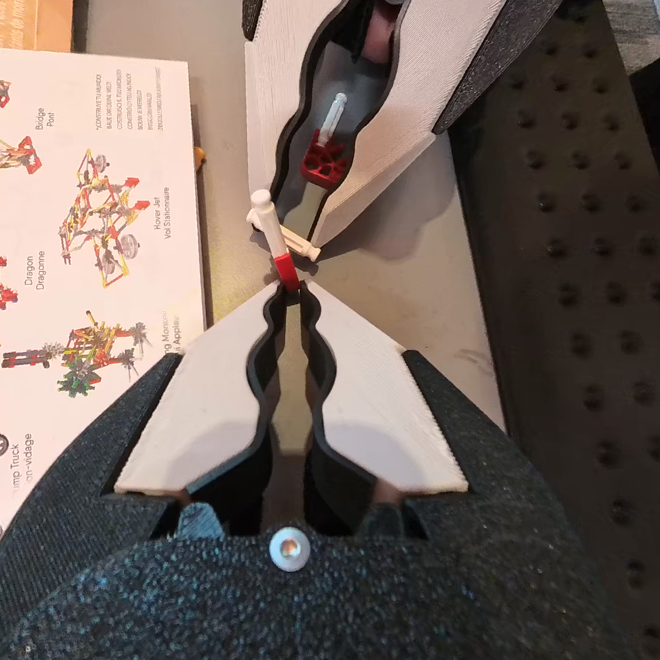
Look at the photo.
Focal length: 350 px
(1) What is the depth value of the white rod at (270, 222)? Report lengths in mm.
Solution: 113 mm.
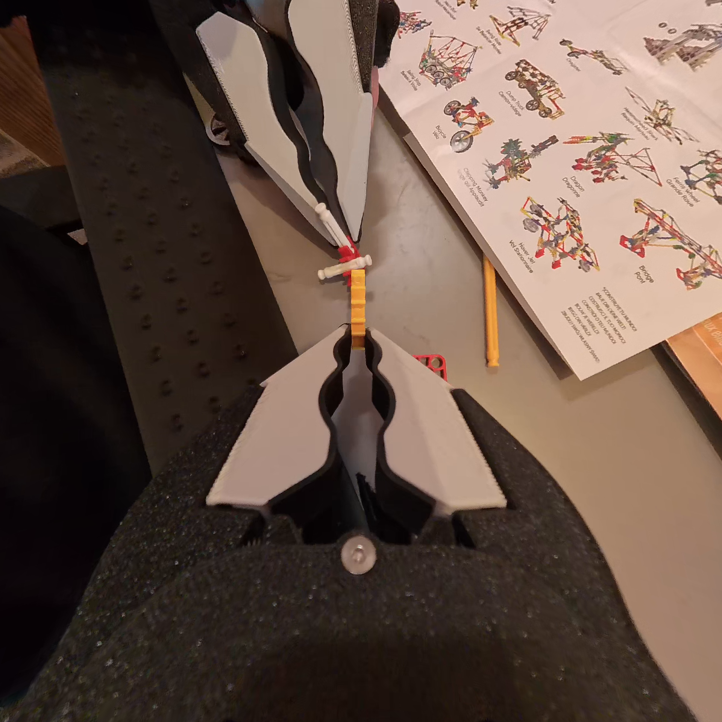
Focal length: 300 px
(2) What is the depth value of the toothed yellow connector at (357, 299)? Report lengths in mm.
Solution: 129 mm.
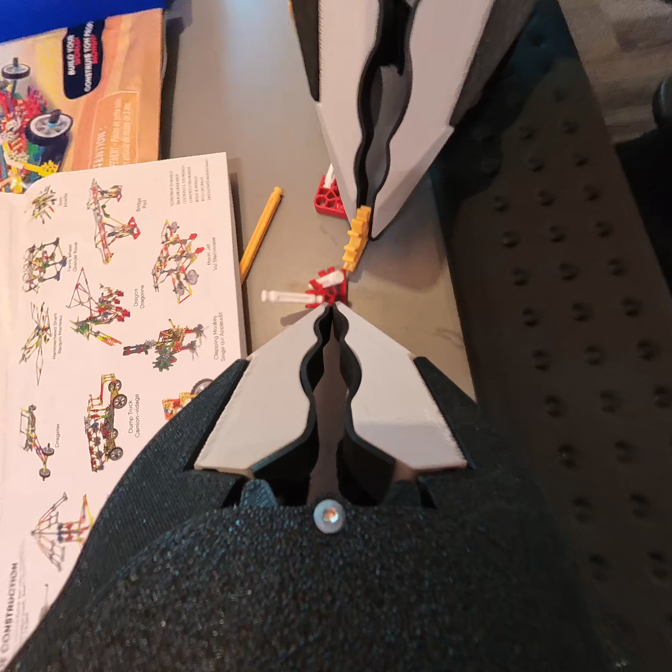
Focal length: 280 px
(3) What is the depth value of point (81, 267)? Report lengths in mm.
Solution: 165 mm.
